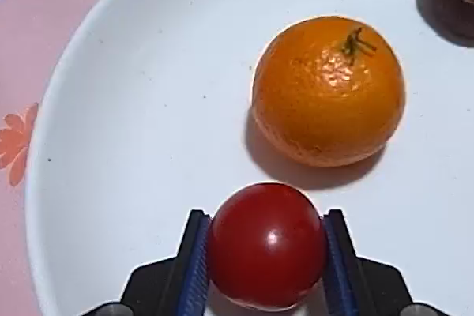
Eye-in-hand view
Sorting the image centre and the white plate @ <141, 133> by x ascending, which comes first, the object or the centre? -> the object
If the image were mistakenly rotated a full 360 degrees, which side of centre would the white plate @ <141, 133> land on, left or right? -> left
